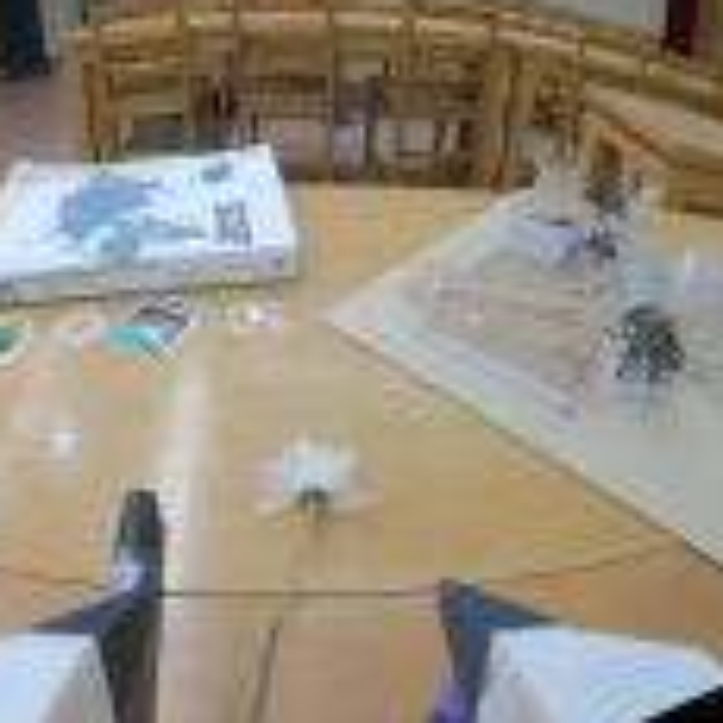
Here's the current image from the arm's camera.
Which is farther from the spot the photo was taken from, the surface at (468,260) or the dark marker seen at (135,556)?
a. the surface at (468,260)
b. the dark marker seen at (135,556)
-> a. the surface at (468,260)
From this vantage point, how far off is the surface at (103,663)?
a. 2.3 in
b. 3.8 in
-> b. 3.8 in
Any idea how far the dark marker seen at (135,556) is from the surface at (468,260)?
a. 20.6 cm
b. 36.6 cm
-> b. 36.6 cm
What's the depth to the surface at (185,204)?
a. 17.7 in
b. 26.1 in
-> a. 17.7 in
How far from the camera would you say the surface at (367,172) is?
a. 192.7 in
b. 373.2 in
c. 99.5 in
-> c. 99.5 in
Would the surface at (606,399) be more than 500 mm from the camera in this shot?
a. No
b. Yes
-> a. No
